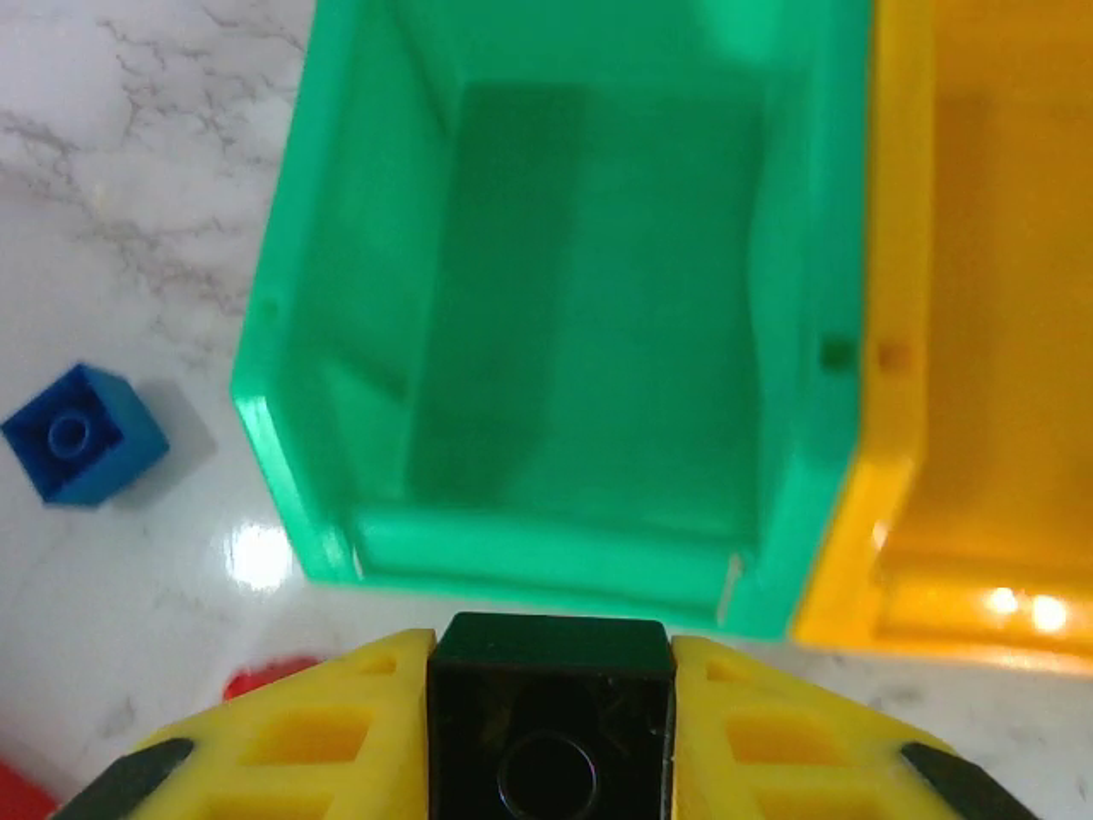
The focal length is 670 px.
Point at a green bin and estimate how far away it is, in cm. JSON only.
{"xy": [552, 342], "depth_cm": 20.7}
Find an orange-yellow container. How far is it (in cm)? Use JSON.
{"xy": [1003, 171], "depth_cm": 20.1}
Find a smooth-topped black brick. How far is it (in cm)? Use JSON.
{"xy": [552, 709], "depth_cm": 8.0}
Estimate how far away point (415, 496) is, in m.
0.202
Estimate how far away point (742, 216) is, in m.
0.208
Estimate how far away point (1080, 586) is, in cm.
13.7
